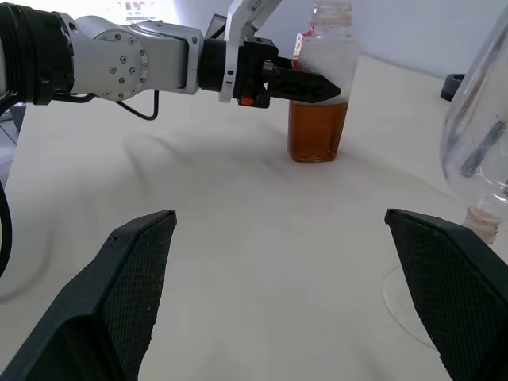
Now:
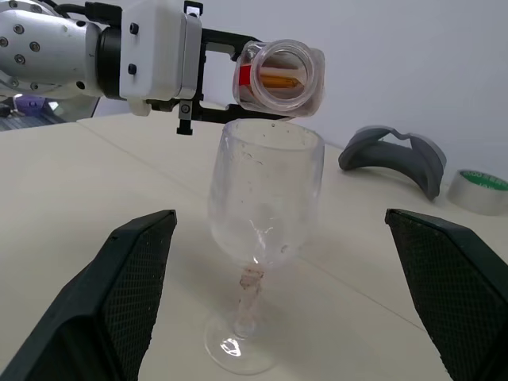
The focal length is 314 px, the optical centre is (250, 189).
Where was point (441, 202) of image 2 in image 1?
out of view
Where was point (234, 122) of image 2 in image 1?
moved
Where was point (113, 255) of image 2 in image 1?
on the gripper
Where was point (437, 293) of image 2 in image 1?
on the gripper
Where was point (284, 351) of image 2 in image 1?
hidden
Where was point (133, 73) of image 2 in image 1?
moved
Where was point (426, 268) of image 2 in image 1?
on the gripper
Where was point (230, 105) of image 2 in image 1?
moved
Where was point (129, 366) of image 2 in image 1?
on the gripper
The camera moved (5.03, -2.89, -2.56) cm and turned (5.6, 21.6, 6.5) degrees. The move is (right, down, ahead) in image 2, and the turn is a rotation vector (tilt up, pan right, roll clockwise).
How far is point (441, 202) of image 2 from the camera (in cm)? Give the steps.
Match in image 1: out of view, so can't triangulate
Depth by eye ≈ 53.5 cm
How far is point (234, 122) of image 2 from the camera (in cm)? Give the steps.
Match in image 1: it moved, so can't triangulate
Depth by eye ≈ 18.7 cm
